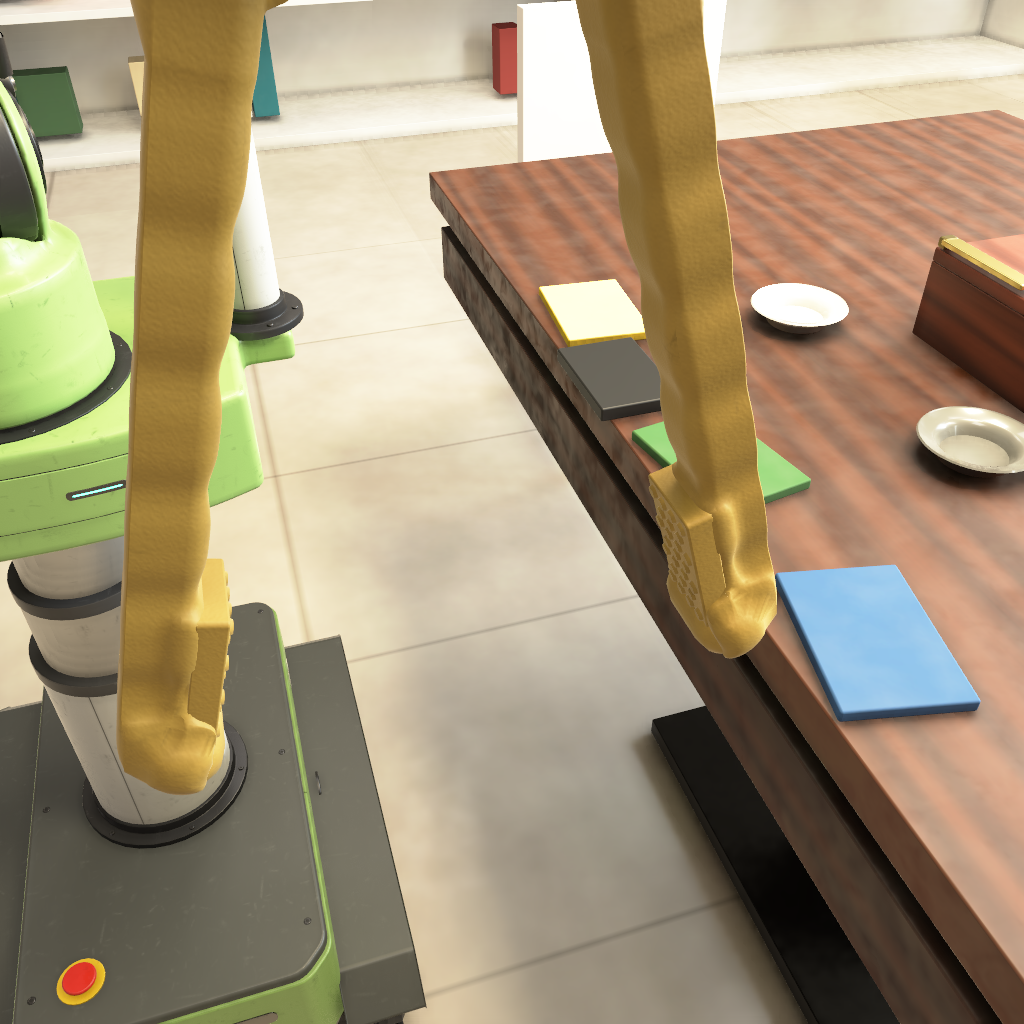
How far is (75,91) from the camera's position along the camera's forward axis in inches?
160.83

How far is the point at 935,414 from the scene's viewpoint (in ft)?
2.717

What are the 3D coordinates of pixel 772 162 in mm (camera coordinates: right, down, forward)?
(389, -522, 1416)

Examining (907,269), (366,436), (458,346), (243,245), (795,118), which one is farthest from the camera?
(795,118)

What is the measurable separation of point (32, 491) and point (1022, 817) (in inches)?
27.88

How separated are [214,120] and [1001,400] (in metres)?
0.915

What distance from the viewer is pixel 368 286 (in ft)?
9.381

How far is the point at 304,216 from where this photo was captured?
3312mm

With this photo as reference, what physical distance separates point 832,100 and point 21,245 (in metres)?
4.488

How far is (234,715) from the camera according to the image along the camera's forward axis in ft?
4.125

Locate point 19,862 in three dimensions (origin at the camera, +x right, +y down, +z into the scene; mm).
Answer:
(-617, 439, 1189)

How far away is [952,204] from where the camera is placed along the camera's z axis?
1.275m

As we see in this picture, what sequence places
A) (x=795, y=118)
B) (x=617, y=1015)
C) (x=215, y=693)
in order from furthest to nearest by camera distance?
(x=795, y=118) → (x=617, y=1015) → (x=215, y=693)

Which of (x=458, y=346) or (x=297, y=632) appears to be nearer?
(x=297, y=632)

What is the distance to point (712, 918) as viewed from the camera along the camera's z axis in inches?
50.50

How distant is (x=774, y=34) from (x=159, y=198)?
5.509 m

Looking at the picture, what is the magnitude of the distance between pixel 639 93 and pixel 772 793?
0.643 m

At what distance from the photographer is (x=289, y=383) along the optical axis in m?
2.411

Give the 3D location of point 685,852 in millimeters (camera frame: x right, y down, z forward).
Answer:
(249, 488, 1361)

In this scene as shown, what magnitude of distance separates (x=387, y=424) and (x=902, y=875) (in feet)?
6.025

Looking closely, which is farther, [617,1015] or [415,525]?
[415,525]

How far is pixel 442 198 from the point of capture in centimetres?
134.0
